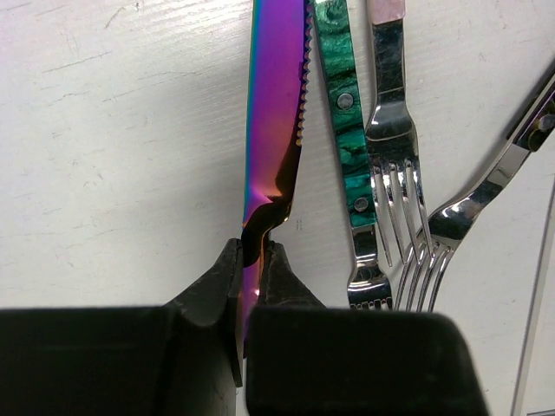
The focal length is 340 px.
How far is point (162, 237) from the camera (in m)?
0.174
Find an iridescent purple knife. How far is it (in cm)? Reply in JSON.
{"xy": [280, 38], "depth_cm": 10.8}
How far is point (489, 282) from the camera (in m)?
0.190
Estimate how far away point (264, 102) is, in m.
0.114
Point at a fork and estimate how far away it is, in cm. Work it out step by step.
Pixel: (392, 142)
Edge pixels: (366, 134), (414, 129)
Apparent span = √((414 − 366)² + (134 − 129)²) = 48 px
Real span ≈ 2.1 cm
Distance = focal length × real span ÷ apparent span = 340 × 2.1 ÷ 48 = 14.9 cm
